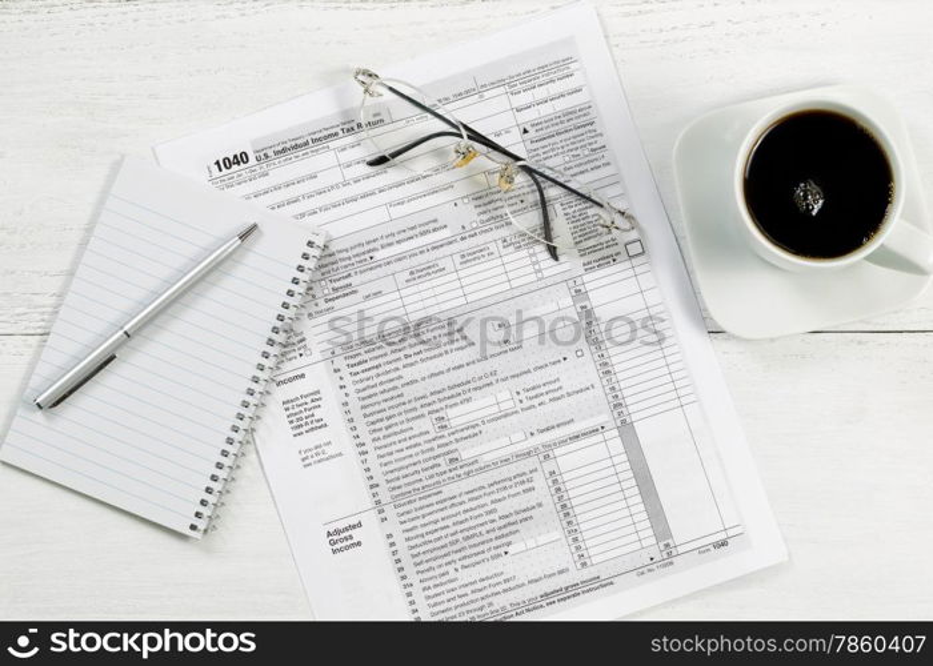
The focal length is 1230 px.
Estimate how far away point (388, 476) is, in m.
0.592
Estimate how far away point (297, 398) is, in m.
0.590
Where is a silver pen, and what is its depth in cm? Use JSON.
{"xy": [133, 325], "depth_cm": 57.9}
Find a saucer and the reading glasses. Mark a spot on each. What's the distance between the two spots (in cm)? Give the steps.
Saucer: pixel (749, 273), depth ≈ 55.6 cm
Reading glasses: pixel (489, 164), depth ≈ 58.8 cm
Gap in the image plane ≈ 12.8 cm
Depth gap = 58.8 − 55.6 = 3.2 cm
Straight-line distance = √(gap in the image plane² + depth gap²) = √(12.8² + 3.2²) = 13.2 cm
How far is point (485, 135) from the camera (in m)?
0.587
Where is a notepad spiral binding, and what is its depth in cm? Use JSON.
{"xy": [255, 397], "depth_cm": 58.3}
